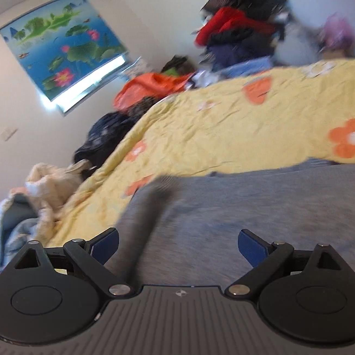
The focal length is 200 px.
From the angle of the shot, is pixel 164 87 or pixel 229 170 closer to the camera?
pixel 229 170

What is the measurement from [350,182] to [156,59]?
2.987 metres

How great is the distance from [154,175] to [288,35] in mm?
1663

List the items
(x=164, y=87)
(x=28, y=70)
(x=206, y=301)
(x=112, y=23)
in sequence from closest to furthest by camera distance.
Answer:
(x=206, y=301) < (x=164, y=87) < (x=28, y=70) < (x=112, y=23)

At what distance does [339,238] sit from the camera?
0.146m

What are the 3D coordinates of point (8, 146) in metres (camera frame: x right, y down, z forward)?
(-1.710, -0.324, 1.501)

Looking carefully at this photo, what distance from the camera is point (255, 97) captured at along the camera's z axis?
459 mm

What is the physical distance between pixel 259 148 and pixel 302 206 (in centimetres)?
15.3

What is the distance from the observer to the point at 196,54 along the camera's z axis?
92.70 inches

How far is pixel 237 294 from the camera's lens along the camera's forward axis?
2.14 inches

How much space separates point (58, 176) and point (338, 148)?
0.904 meters

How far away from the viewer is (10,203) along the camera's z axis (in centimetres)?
58.3

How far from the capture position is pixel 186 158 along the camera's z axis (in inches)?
17.21

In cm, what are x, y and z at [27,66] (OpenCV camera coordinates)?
(-162.7, -121.2, 150.6)

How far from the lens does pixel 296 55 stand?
3.896 feet

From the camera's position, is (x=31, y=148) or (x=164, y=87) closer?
(x=164, y=87)

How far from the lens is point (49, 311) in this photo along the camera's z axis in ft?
0.131

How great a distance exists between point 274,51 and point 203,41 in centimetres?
63.6

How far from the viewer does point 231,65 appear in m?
1.348

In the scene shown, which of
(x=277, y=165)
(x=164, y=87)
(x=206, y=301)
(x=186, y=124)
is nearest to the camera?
(x=206, y=301)

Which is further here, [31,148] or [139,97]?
[31,148]

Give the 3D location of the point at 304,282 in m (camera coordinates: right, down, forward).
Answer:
(0.044, 0.036, 0.053)

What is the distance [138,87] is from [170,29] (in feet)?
6.469
